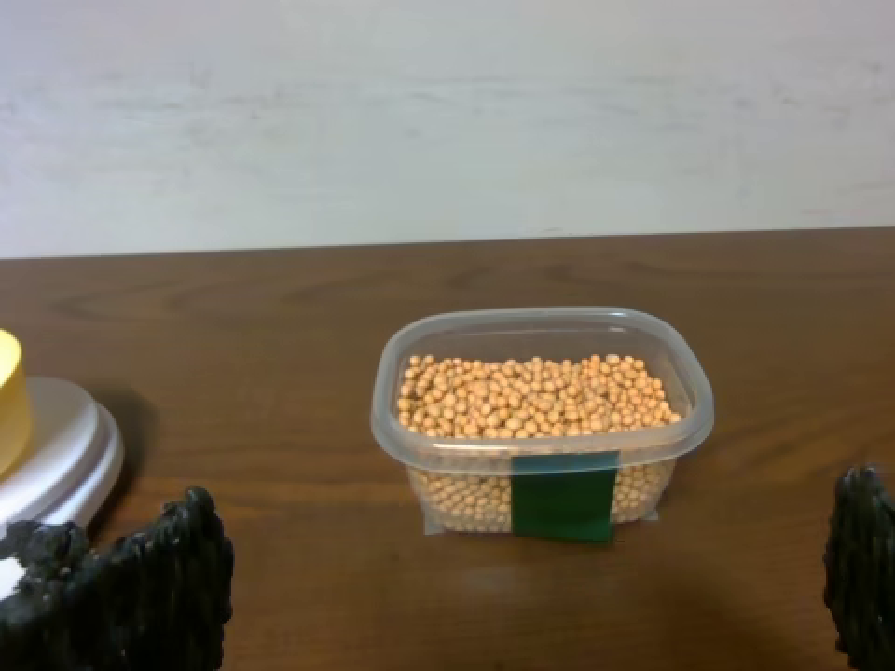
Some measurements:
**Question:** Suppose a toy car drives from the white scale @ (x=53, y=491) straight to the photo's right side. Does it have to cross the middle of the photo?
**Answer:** Yes.

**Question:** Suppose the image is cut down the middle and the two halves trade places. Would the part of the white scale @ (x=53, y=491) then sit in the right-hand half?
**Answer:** Yes.

